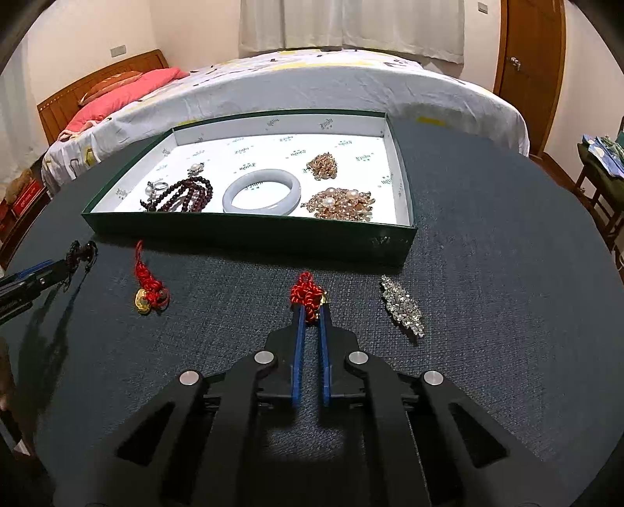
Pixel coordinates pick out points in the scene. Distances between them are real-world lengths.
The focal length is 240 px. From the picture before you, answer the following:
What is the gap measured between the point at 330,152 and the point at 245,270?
17.2 centimetres

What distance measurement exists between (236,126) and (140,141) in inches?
16.95

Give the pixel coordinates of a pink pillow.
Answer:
(116, 97)

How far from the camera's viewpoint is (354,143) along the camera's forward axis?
0.27 metres

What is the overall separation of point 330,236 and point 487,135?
20.73 inches

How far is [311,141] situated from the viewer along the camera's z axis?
0.908 feet

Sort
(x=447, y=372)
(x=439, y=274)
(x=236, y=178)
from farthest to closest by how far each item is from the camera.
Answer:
(x=236, y=178) → (x=439, y=274) → (x=447, y=372)

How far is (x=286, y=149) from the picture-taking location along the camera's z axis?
0.877 ft

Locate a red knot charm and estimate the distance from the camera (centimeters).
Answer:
(306, 293), 13.3 centimeters

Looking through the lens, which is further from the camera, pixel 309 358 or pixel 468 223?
pixel 468 223

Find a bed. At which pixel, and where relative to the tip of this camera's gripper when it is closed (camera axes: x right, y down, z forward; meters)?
(312, 90), offset (-0.001, -0.370, 0.289)

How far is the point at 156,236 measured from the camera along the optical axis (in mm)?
176

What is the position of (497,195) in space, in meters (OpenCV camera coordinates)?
(0.210, -0.063, 0.206)

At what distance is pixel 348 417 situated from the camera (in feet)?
0.32

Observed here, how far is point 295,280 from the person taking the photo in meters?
0.15

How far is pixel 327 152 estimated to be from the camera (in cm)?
25.5

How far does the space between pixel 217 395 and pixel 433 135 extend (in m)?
0.42

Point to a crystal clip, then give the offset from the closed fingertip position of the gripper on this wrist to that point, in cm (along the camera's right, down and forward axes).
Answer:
[402, 304], offset (5.0, -0.7, -0.3)

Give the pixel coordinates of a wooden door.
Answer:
(532,46)

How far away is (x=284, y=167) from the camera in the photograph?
238 mm

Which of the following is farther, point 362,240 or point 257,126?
point 257,126

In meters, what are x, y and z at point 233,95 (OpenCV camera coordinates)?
(-0.180, -0.356, 0.445)
